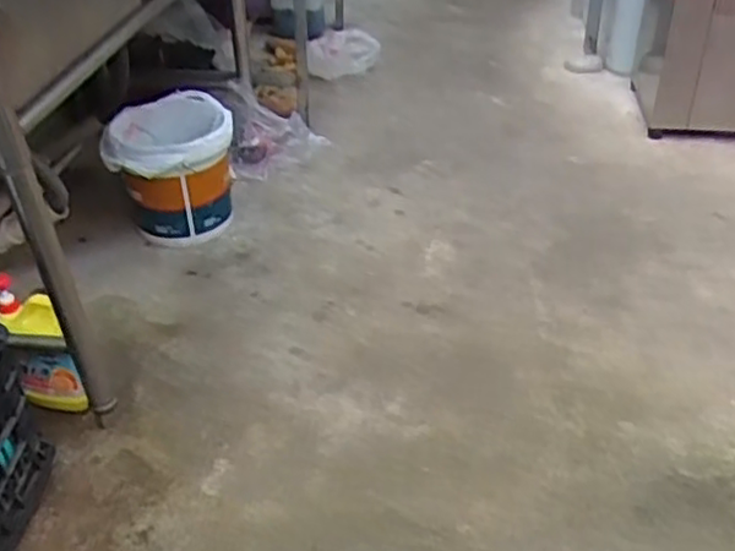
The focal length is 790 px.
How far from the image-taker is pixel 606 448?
1264mm

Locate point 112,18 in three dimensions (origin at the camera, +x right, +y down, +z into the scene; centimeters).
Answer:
(-45.3, -45.6, 140.9)

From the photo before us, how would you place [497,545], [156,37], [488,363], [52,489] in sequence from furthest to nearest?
[156,37]
[488,363]
[52,489]
[497,545]

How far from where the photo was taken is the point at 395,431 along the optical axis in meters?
1.323

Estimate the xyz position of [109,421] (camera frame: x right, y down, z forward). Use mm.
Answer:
(-444, 252, 1366)

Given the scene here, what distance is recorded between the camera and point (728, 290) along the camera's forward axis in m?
1.604

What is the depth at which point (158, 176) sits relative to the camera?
1.711m

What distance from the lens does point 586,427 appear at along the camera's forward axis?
1304 mm

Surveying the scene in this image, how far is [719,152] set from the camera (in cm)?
205.8

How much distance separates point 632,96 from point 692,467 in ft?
4.603

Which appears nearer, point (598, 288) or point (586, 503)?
point (586, 503)

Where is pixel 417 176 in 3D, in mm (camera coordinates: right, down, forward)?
(128, -254, 2023)

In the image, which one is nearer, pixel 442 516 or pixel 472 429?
pixel 442 516

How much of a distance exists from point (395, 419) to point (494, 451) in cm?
18.2

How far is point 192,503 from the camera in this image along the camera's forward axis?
47.72 inches

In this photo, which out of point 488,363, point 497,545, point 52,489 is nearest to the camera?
point 497,545

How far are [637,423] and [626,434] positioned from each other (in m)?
0.029

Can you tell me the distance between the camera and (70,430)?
136.8cm

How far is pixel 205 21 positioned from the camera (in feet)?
8.511

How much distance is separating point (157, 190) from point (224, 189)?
179 mm

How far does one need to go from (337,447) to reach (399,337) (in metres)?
0.285

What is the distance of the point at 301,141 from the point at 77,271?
2.367 ft

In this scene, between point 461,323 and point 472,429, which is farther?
point 461,323
